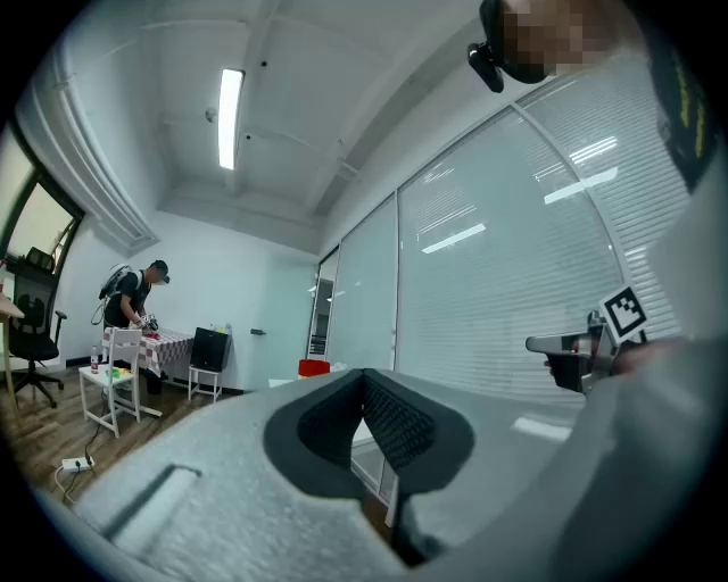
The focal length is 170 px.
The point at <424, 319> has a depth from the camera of 906 mm.
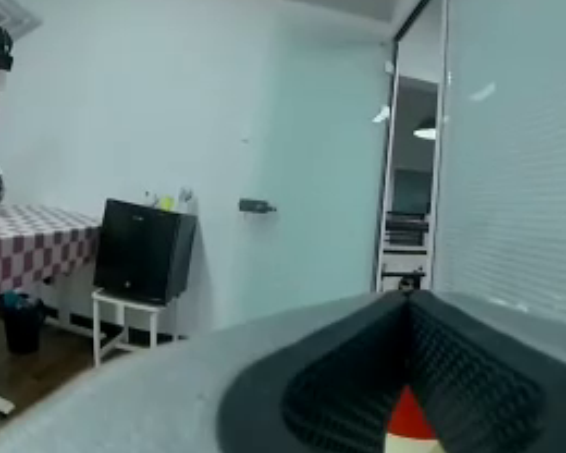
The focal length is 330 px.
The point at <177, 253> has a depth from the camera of 1961 mm.
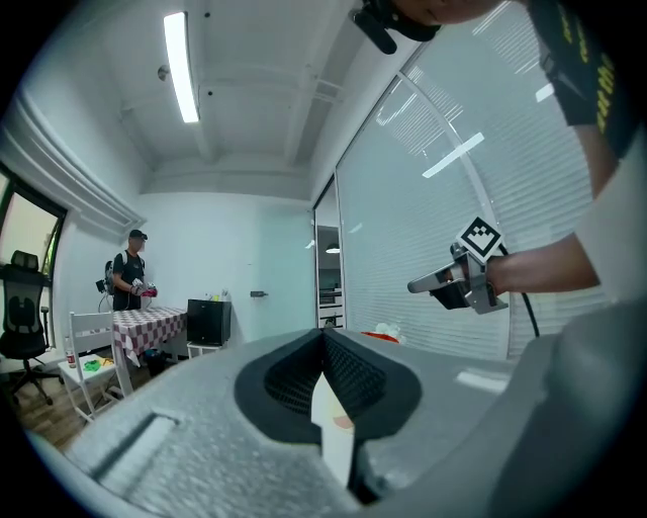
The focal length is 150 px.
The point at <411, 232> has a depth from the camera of 686 mm.
